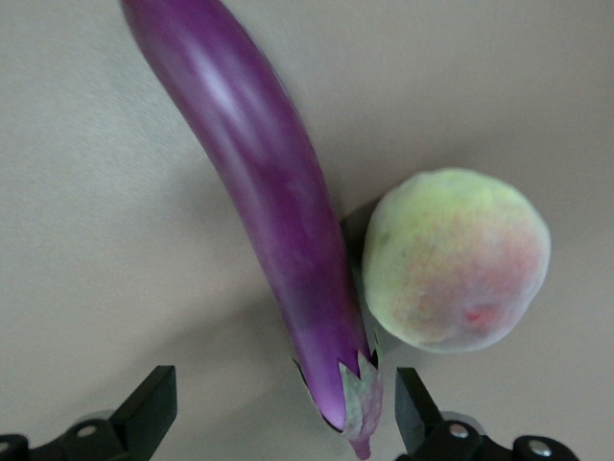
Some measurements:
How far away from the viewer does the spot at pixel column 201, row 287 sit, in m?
approx. 0.185 m
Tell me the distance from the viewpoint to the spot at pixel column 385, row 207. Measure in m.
approx. 0.162 m
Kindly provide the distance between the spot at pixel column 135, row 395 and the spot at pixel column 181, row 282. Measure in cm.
approx. 6.7 cm
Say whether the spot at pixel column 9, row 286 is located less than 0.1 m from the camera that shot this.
nope
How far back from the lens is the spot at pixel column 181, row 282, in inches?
approx. 7.2 in
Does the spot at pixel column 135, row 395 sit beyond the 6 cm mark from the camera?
yep
